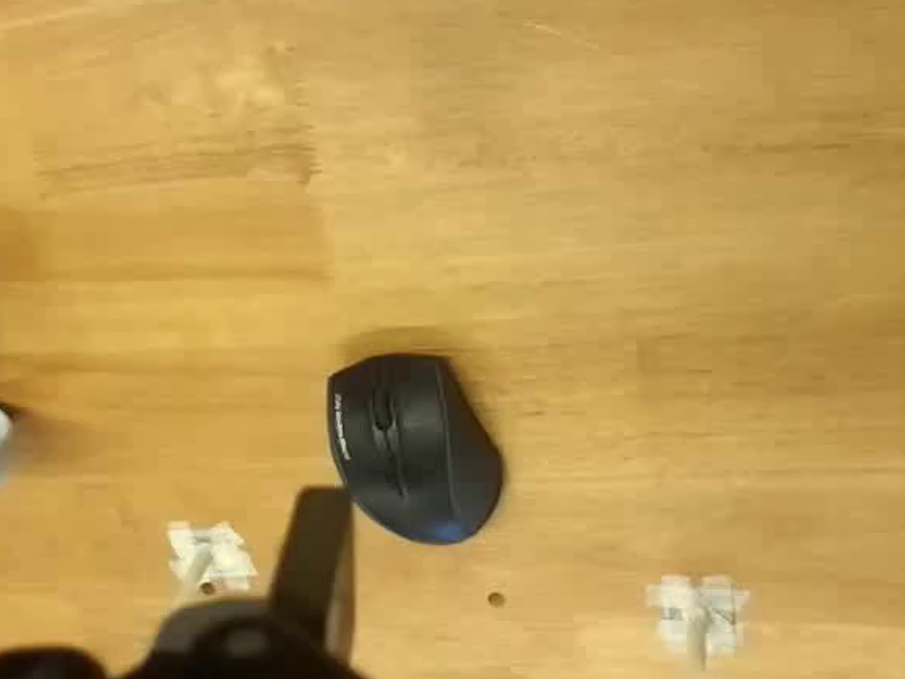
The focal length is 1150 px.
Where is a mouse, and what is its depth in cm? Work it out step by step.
Position in the image: (417, 459)
Opposite edges: (362, 360), (460, 539)
Size in the image = √((460 - 362)² + (539 - 360)²) = 204 px
Real size ≈ 9.6 cm
Depth = focal length × real size / size in the image = 1150 × 9.6 / 204 = 54.1 cm
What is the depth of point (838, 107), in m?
0.430
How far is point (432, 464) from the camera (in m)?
0.513
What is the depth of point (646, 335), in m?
0.492
